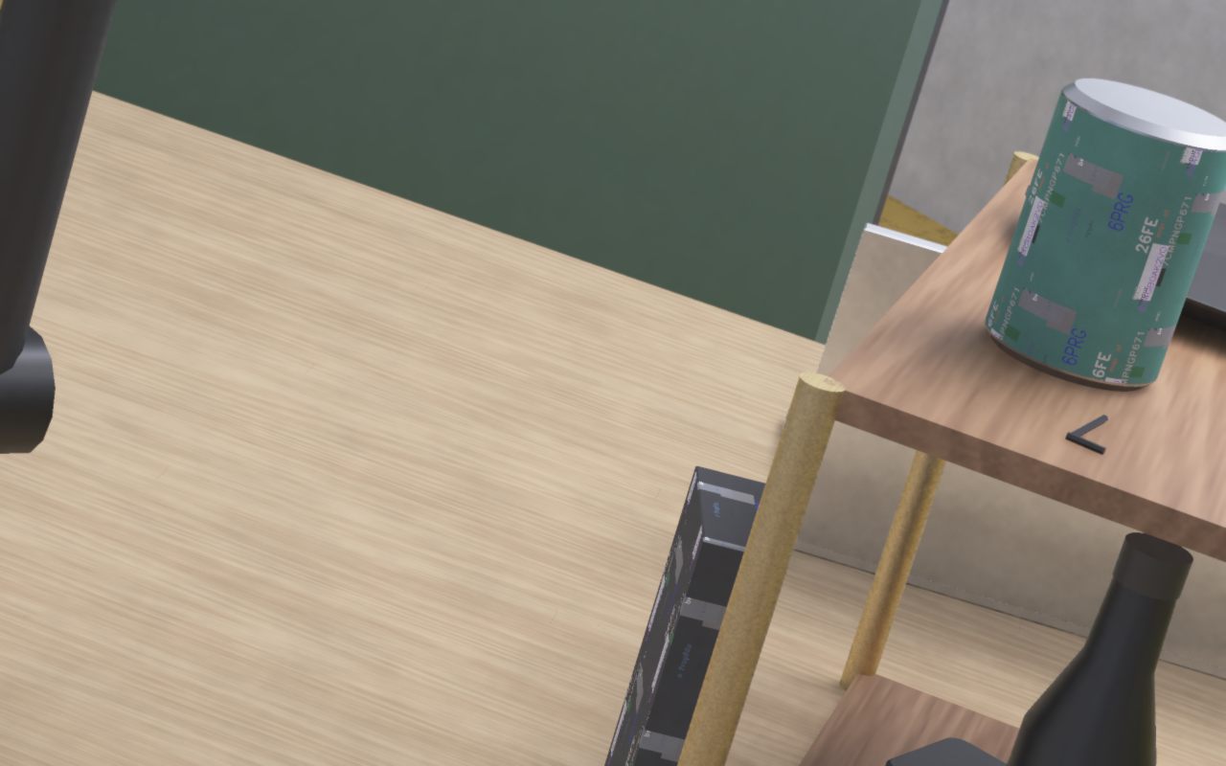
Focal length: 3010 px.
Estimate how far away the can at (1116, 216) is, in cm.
123.4
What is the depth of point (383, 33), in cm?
264.3
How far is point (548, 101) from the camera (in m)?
2.620
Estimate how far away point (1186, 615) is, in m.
1.822
